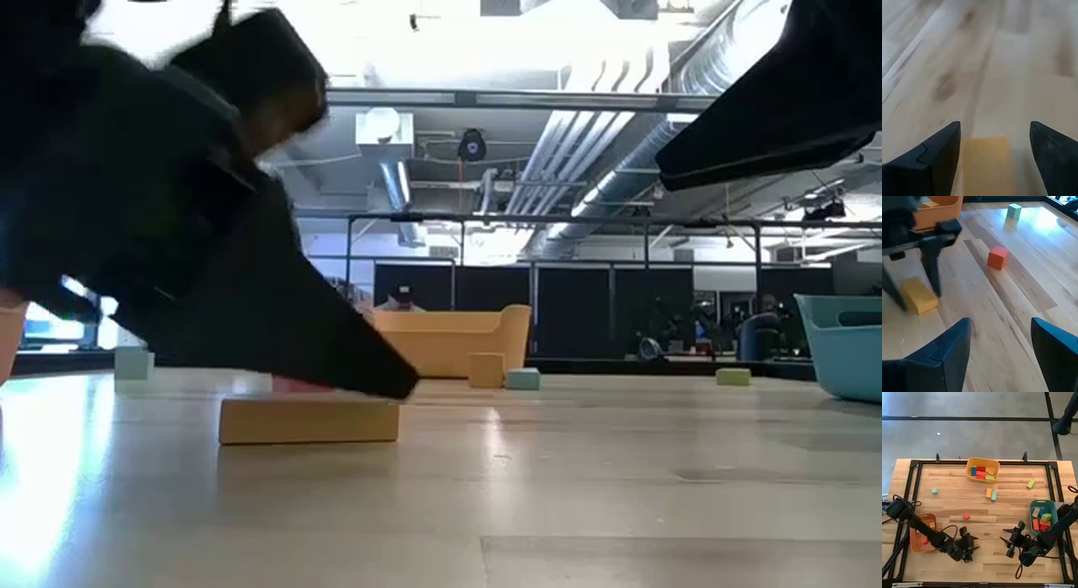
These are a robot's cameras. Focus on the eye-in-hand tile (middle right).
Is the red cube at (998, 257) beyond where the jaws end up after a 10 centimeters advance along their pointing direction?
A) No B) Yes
B
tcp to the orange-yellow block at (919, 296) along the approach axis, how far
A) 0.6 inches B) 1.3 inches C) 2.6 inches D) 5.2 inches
D
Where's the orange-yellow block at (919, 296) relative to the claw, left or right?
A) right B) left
B
